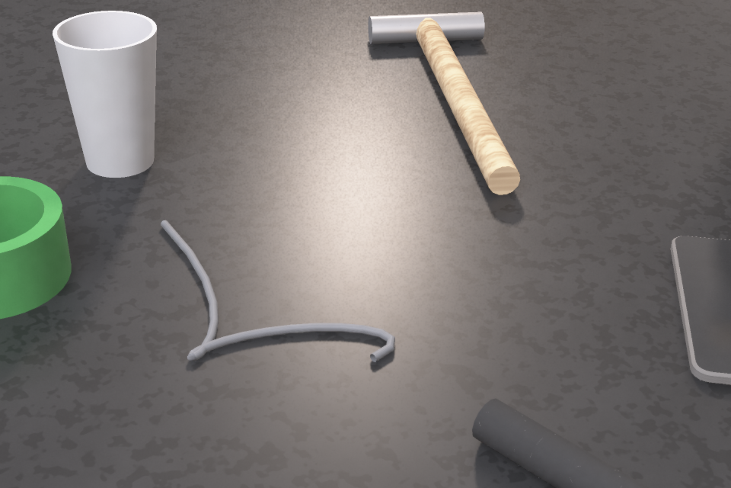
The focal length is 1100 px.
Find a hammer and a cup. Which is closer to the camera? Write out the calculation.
Hammer: pixel (454, 83), depth ≈ 93.8 cm
Cup: pixel (111, 88), depth ≈ 79.1 cm
Comparison: 79.1 < 93.8
Closer: cup
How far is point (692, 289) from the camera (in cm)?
72.0
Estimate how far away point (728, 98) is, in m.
0.980
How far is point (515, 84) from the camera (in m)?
0.996
